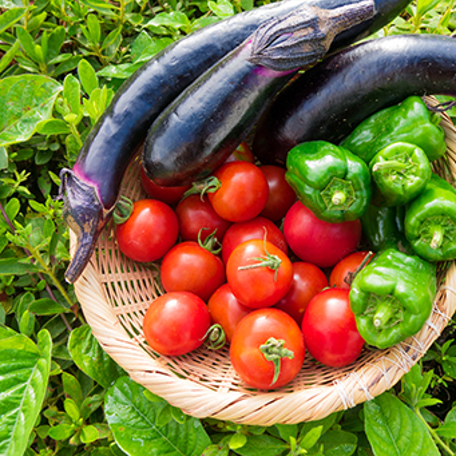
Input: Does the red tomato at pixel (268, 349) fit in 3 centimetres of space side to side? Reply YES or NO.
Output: NO
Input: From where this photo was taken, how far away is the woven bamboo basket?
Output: about 39.5 centimetres
